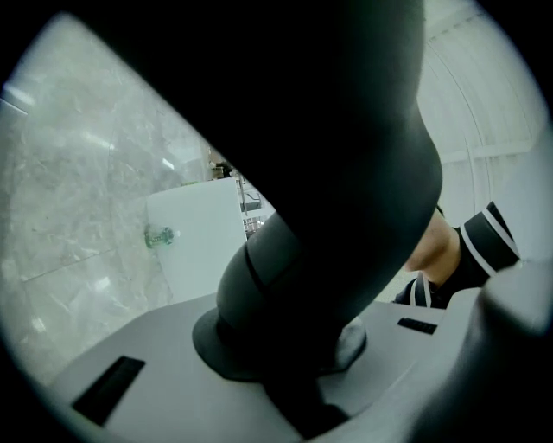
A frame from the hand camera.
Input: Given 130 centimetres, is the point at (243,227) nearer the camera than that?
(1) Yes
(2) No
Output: 1
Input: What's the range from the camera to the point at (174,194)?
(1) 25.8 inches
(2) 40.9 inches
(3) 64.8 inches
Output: 1
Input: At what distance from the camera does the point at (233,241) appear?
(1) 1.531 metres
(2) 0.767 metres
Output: 2
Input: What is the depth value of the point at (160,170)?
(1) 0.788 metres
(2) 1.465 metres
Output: 1
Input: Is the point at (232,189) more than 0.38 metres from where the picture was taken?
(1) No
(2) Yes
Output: 2
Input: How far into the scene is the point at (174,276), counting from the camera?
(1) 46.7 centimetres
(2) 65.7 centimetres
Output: 2
